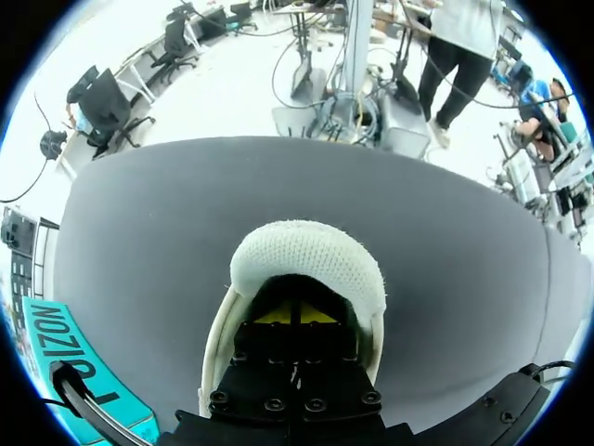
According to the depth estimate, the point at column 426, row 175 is 17.0cm from the camera.
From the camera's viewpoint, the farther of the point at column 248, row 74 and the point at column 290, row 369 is the point at column 248, row 74.
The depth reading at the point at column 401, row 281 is 14.6cm.
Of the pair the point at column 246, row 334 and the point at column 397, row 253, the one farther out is the point at column 397, row 253.
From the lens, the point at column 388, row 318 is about 13.8cm away.
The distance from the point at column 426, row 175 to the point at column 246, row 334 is 21.2cm.
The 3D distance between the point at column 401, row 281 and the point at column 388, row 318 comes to 3.3cm.
